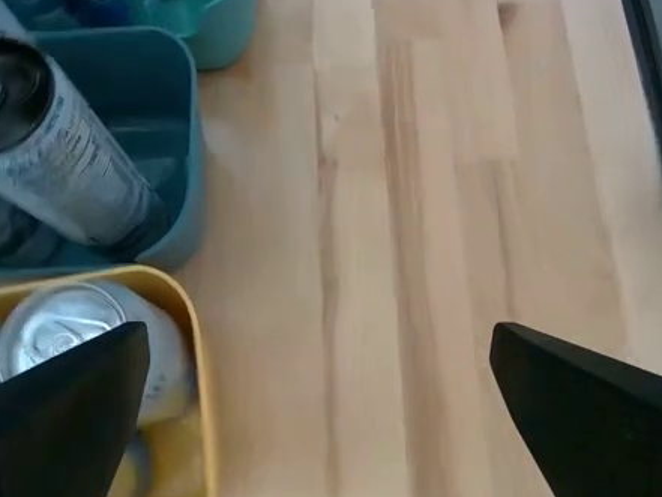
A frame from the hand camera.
does the surface at 29,192 sit closer to the lens than the surface at 614,448 does
No.
I'm checking: the surface at 24,147 further than 10 in from the camera?
No.
Distance from camera: which is greater, the surface at 320,311 or the surface at 120,310?
The surface at 320,311.
